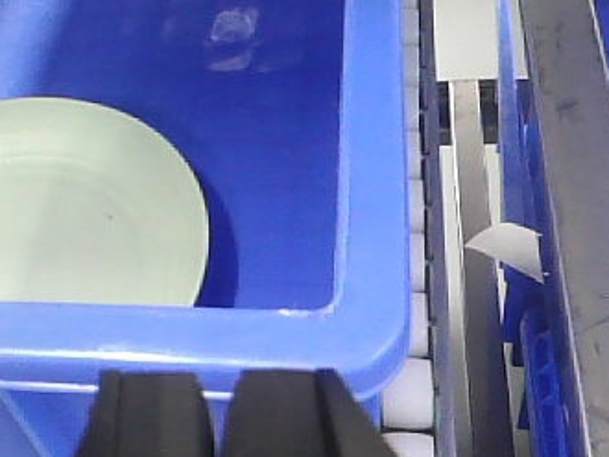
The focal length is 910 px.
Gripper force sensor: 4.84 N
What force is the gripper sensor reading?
4.84 N
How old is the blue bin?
The photo can't show how old the bin is.
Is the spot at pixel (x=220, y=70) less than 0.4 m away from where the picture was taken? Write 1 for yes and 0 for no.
0
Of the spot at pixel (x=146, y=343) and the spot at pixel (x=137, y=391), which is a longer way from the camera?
The spot at pixel (x=146, y=343)
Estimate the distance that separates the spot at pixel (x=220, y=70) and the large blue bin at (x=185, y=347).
0.347 m
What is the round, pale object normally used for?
Serving or holding food.
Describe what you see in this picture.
A pale round plate lies in a blue plastic bin beside a row of white rollers and metal rails, with dark gripper fingers at the bottom edge.
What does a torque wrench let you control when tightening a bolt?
How much torque is applied.
